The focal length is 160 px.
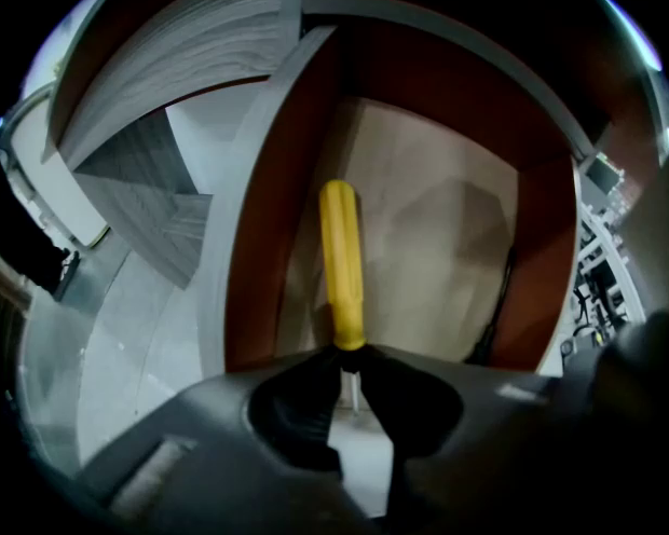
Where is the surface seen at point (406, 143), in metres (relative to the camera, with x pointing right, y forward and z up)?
(0.050, 0.093, 0.089)

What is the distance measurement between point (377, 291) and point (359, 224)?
4.6 centimetres

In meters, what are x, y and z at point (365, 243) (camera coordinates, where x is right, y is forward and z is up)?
(0.020, 0.104, 0.016)

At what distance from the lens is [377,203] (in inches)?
3.95

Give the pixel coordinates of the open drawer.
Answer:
[258, 272]

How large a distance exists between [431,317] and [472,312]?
40 mm

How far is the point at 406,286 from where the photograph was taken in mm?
106

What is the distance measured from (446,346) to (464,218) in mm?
104

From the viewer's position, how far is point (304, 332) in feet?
0.37

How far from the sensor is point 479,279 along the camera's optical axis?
4.04 inches

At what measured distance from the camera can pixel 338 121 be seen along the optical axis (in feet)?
0.31

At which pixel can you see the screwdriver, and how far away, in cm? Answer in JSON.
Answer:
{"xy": [342, 261], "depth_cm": 9.9}

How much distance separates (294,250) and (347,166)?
6.7 centimetres

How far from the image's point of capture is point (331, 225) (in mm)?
99

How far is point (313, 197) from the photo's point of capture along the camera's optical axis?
4.04 inches

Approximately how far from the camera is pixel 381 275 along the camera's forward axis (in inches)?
4.15
